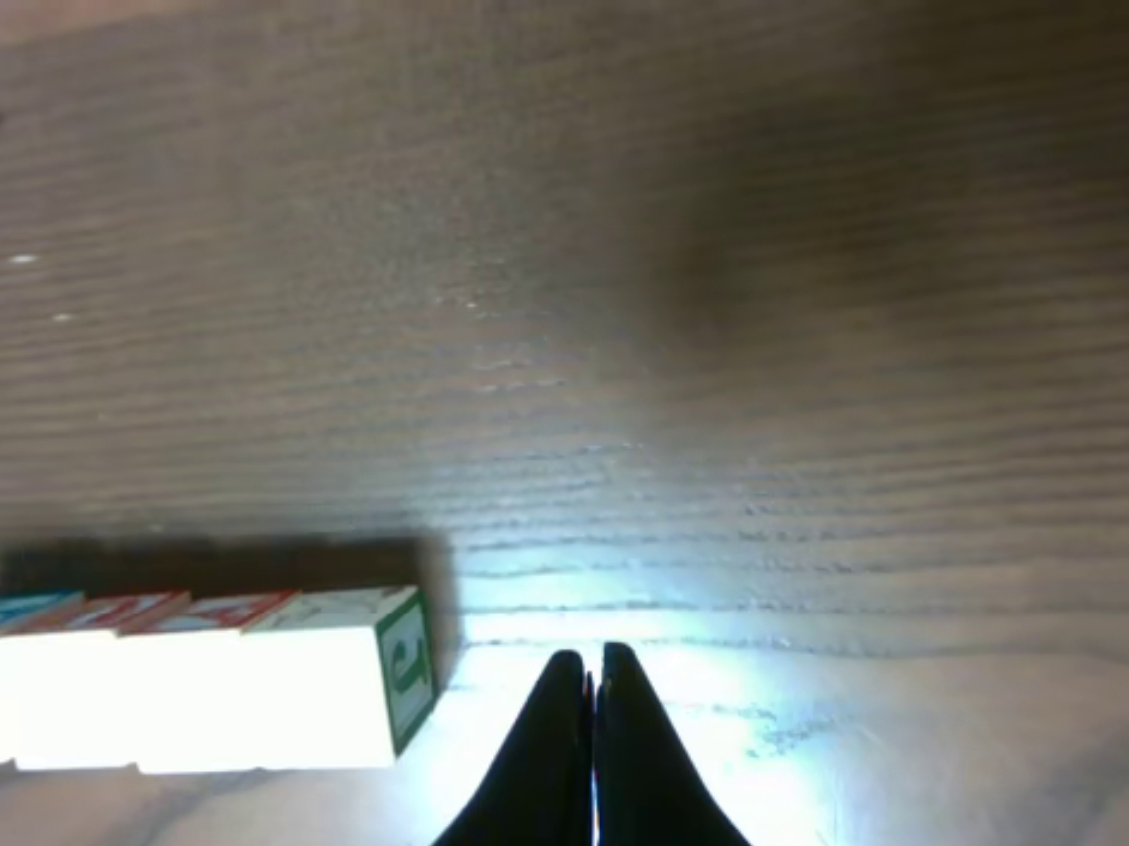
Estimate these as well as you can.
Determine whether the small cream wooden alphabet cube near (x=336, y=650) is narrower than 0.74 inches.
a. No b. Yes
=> a.
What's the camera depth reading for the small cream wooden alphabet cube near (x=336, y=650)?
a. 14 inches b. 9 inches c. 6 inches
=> c.
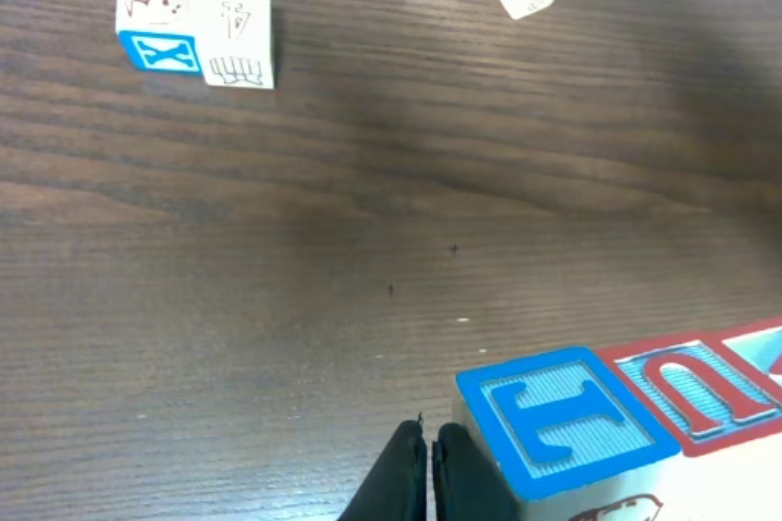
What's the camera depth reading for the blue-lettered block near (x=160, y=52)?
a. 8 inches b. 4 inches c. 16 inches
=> a.
